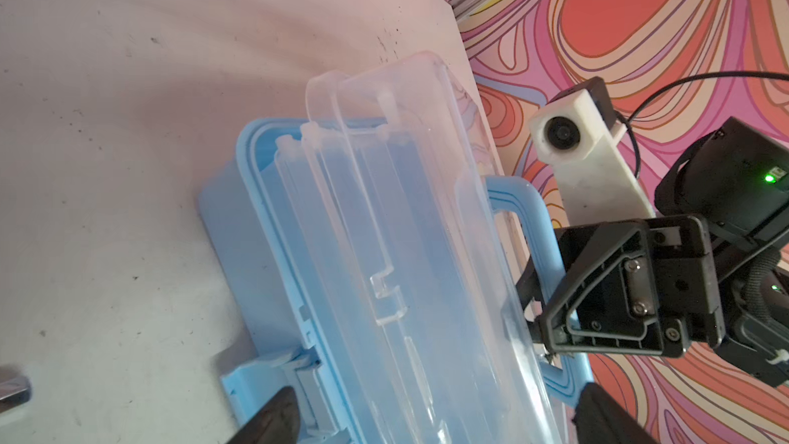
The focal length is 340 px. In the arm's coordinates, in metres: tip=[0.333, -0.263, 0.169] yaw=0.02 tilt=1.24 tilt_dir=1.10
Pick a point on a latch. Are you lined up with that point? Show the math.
Latch: pixel (310, 391)
Going straight down, the gripper lands at: (186, 418)
Offset right in the picture ≈ 0.017 m
Offset up in the picture ≈ 0.009 m
Picture right, in the arm's axes = (cos(yaw), sin(yaw)) = (cos(0.02), sin(0.02)) = (1.000, 0.020)
Picture up, in the arm's axes = (-sin(yaw), cos(yaw)) = (-0.020, 1.000)
Move = offset right · picture right + offset up · picture up = 0.017 · (1.000, 0.020) + 0.009 · (-0.020, 1.000) = (0.017, 0.009) m
Goal = tip + move = (0.333, -0.263) + (0.017, 0.009) = (0.350, -0.254) m
Length of the move = √(0.017² + 0.009²) = 0.019 m
Lined up (within 0.02 m)? 0.019 < 0.02, so yes
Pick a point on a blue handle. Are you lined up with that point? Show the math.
Blue handle: pixel (527, 211)
Going straight down, the gripper lands at: (186, 418)
Offset right in the picture ≈ 0.060 m
Offset up in the picture ≈ 0.083 m
Picture right, in the arm's axes = (cos(yaw), sin(yaw)) = (cos(0.02), sin(0.02)) = (1.000, 0.020)
Picture up, in the arm's axes = (-sin(yaw), cos(yaw)) = (-0.020, 1.000)
Move = offset right · picture right + offset up · picture up = 0.060 · (1.000, 0.020) + 0.083 · (-0.020, 1.000) = (0.058, 0.084) m
Goal = tip + move = (0.333, -0.263) + (0.058, 0.084) = (0.391, -0.179) m
Length of the move = √(0.058² + 0.084²) = 0.102 m
Lined up (within 0.02 m)? 0.102 ≥ 0.02, so no
